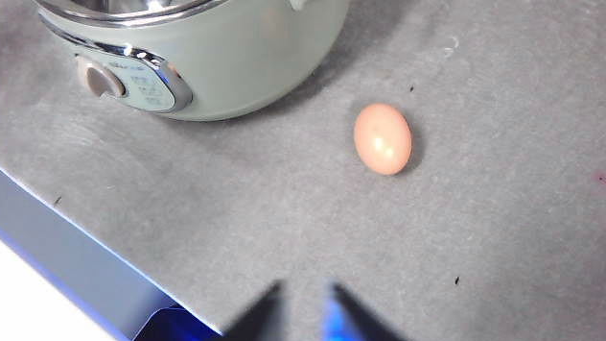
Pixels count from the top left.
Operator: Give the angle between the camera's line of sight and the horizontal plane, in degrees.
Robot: 65°
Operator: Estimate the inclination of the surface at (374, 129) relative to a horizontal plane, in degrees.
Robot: 14°
